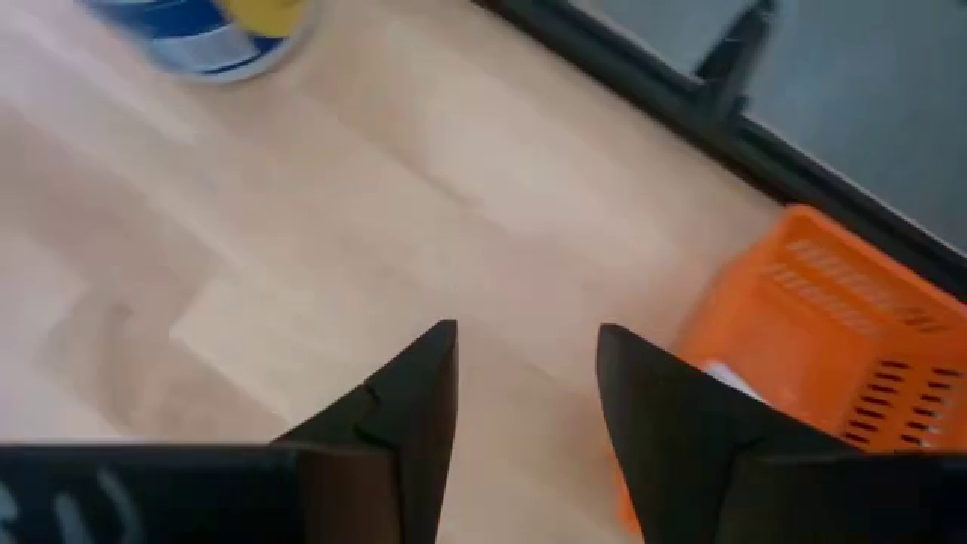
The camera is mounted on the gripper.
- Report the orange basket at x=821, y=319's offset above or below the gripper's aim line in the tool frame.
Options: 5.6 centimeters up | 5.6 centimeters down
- 5.6 centimeters down
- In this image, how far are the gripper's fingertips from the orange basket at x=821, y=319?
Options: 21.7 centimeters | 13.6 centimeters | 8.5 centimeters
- 21.7 centimeters
